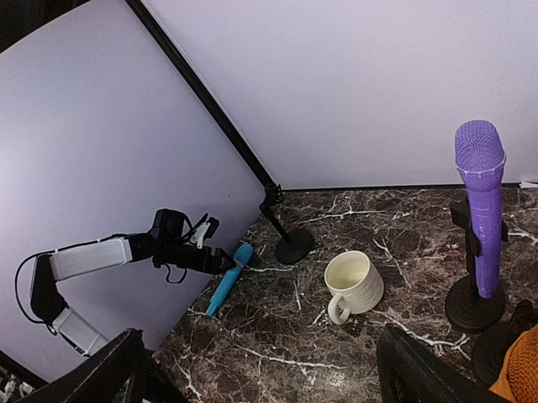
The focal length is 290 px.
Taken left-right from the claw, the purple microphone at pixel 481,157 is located 0.175 metres to the right.
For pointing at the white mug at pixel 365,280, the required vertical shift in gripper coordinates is down.
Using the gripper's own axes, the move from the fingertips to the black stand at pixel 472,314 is 0.334 metres to the right, 0.224 metres down and 0.178 metres forward.
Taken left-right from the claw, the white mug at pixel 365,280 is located 0.177 metres to the right.
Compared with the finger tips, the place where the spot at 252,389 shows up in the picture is lower.
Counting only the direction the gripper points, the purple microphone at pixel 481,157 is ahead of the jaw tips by 0.118 metres.
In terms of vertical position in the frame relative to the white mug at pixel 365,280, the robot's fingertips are further down.
